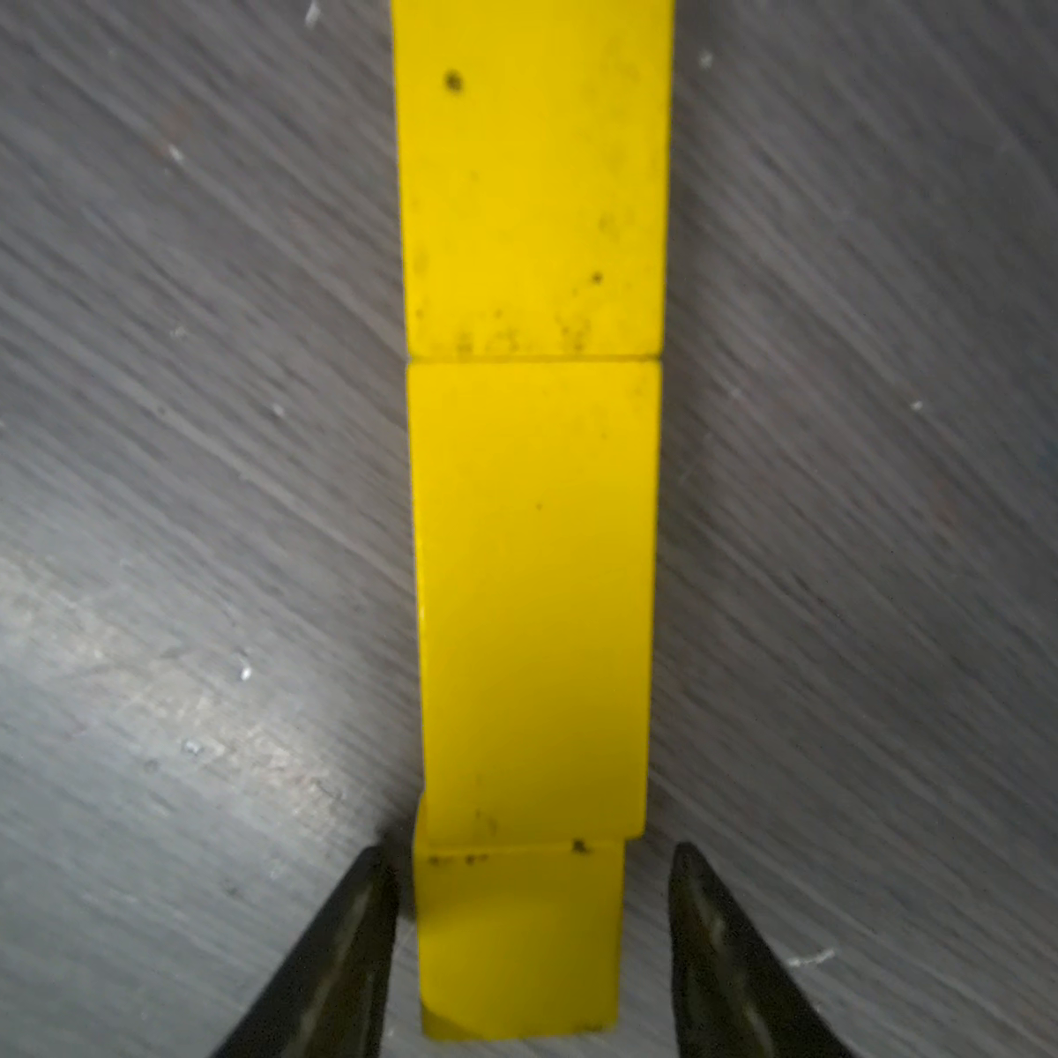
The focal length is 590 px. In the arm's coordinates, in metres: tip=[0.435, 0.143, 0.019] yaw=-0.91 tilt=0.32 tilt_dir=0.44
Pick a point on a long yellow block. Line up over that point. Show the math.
Long yellow block: at (532, 90)
Spot straight below the gripper: (548, 870)
Gap right in the picture ~ -0.003 m
Gap up in the picture ~ 0.099 m
Picture right, in the arm's axes = (cos(yaw), sin(yaw)) = (cos(-0.91), sin(-0.91)) = (0.614, -0.790)
Picture up, in the arm's axes = (-sin(yaw), cos(yaw)) = (0.790, 0.614)
Move = gap right * picture right + gap up * picture up = -0.003 * (0.614, -0.790) + 0.099 * (0.790, 0.614) = (0.076, 0.063) m
New position = tip + move = (0.435, 0.143) + (0.076, 0.063) = (0.511, 0.206) m
Distance to move = sqrt(0.076**2 + 0.063**2) = 0.099 m
Lined up before the move (within 0.02 m)? 0.099 >= 0.02, so no
